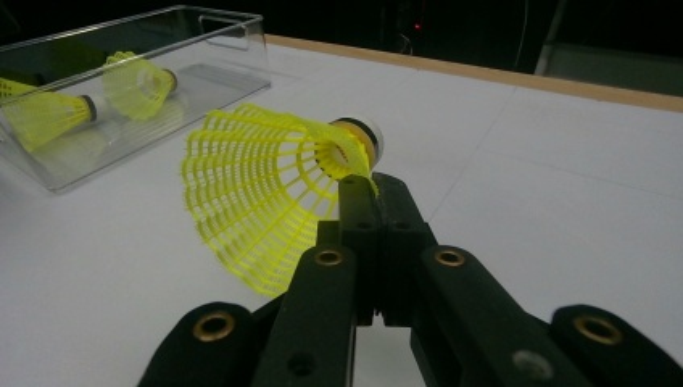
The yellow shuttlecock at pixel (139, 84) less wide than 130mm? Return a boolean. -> true
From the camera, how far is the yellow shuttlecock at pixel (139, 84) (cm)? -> 28.6cm
